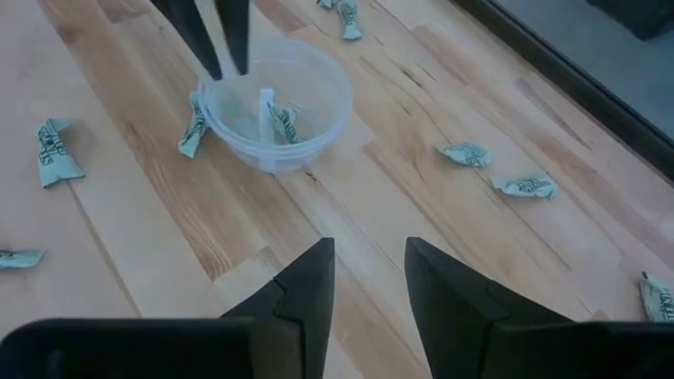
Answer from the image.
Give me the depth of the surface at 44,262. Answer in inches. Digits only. 8.3
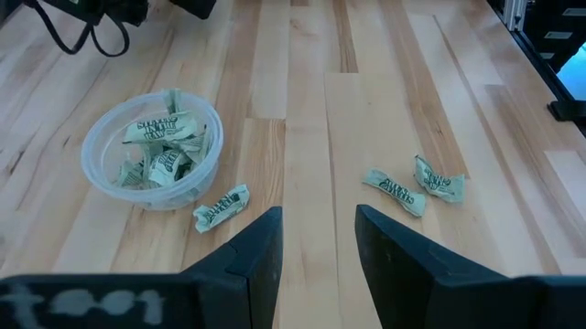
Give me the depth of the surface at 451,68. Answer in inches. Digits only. 14.9
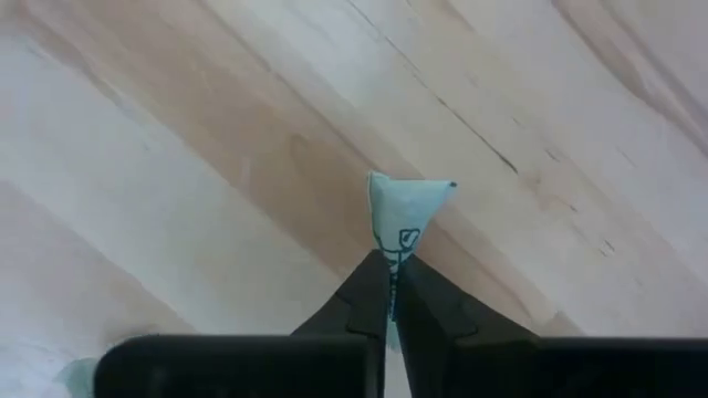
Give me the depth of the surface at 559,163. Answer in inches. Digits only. 4.7
